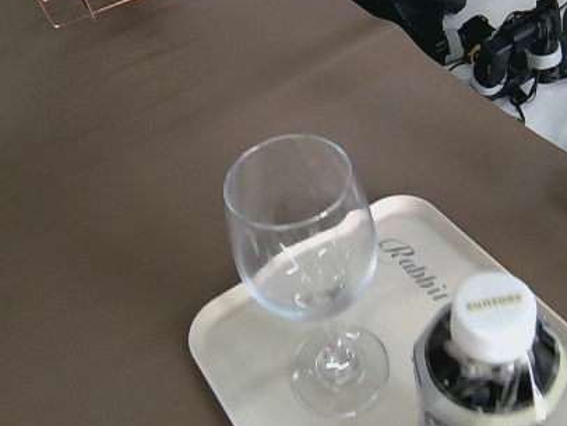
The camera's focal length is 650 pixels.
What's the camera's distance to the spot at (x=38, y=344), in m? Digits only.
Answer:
0.530
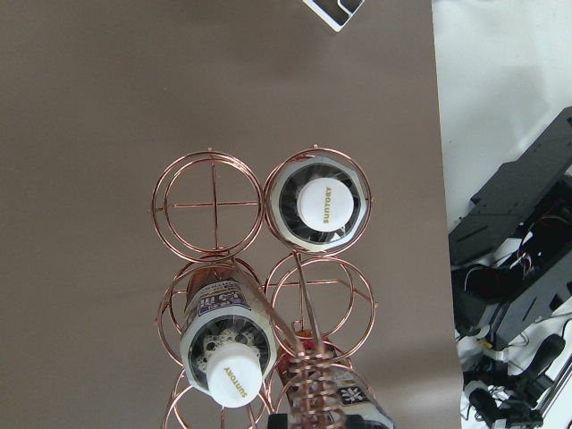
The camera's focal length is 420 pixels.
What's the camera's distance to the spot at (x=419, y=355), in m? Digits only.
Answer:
0.581
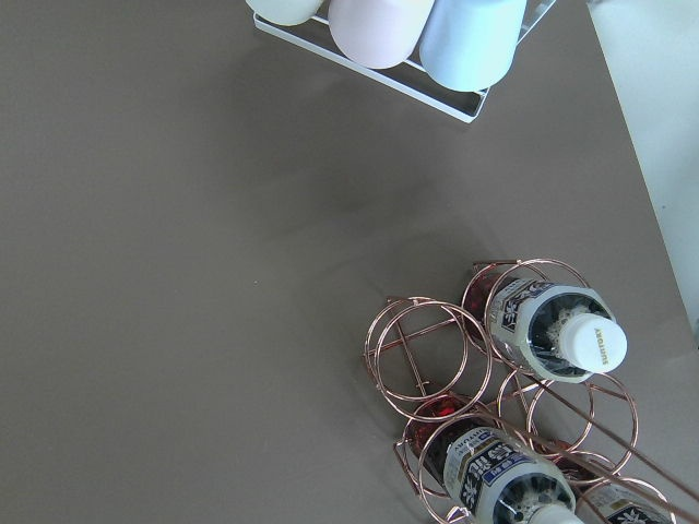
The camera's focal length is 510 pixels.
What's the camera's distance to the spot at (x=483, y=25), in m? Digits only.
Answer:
0.348
